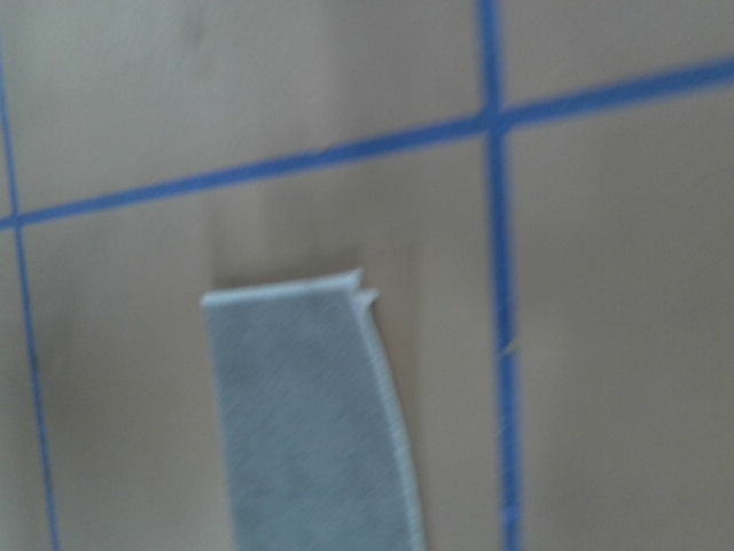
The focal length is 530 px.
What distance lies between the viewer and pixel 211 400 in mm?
348

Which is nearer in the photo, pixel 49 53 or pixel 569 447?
pixel 569 447

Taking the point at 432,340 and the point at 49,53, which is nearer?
the point at 432,340

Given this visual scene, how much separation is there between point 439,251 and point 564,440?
0.367ft

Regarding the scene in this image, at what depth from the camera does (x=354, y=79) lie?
0.298 m

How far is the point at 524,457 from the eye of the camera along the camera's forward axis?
26.7 centimetres

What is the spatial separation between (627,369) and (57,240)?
15.80 inches

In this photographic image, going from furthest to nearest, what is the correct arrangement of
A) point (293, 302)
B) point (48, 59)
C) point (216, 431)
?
point (48, 59) > point (216, 431) > point (293, 302)

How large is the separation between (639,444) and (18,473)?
0.471 m

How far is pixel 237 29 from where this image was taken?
33.0cm

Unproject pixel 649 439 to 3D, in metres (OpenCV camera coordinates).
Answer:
(0.130, 0.076, 0.244)

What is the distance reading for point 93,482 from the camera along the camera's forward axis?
0.400 m

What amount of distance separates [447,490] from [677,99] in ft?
0.725

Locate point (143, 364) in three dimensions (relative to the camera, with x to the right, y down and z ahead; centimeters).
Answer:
(-15.8, 6.4, 37.4)

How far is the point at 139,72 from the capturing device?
36.6cm

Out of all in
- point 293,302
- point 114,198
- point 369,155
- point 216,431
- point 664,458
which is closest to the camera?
point 664,458

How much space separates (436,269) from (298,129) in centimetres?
11.8

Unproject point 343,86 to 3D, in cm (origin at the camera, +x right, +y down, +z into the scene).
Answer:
(-1.4, -10.6, 30.1)

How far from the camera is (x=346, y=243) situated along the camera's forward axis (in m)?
0.304

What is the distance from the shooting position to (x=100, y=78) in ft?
1.254

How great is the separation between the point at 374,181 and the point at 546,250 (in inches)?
3.92

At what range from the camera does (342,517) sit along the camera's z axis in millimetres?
307
